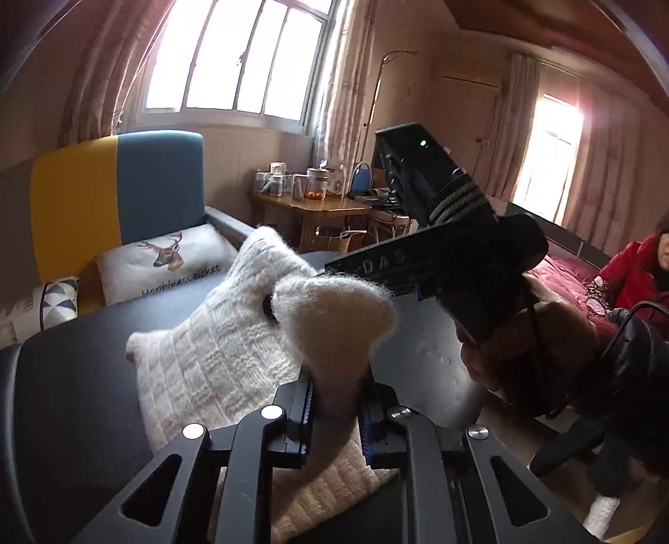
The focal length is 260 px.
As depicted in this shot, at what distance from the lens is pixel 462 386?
1.191 feet

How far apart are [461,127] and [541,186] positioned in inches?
42.94

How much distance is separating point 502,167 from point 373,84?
162.4 centimetres

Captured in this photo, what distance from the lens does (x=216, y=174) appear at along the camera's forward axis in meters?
1.163

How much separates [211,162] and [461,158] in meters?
2.509

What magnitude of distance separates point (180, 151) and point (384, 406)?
3.594 ft

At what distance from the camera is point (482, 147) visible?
2.129m

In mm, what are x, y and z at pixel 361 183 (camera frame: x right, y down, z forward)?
(210, -850, 1875)

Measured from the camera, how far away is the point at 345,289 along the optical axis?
0.093 meters

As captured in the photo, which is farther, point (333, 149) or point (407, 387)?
point (333, 149)

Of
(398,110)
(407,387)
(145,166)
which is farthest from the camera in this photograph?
(398,110)

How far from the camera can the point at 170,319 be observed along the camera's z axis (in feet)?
1.238

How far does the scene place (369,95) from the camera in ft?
4.910

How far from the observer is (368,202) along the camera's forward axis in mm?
1660

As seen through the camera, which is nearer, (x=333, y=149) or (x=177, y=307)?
(x=177, y=307)

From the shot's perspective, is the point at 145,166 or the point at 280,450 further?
the point at 145,166

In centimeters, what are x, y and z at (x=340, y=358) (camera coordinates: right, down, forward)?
(0.2, 2.6, 9.8)

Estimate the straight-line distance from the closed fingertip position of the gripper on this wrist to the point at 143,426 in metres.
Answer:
0.263

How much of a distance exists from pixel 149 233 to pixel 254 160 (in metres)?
0.795

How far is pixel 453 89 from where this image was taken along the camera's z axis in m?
2.011

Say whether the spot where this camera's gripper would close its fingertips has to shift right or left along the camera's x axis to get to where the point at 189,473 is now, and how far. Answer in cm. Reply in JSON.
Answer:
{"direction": "left", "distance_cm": 3.9}

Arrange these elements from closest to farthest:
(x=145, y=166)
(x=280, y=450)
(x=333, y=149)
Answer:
(x=280, y=450), (x=145, y=166), (x=333, y=149)

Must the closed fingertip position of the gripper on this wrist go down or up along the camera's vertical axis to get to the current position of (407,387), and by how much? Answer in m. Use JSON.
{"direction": "down", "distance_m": 0.105}

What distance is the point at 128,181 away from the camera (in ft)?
2.090

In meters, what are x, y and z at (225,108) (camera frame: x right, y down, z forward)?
(-0.590, -1.003, 1.047)

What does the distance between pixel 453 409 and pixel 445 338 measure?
0.180 m

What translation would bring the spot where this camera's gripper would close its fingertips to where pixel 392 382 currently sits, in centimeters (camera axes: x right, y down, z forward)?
(8.6, 9.8, 22.7)
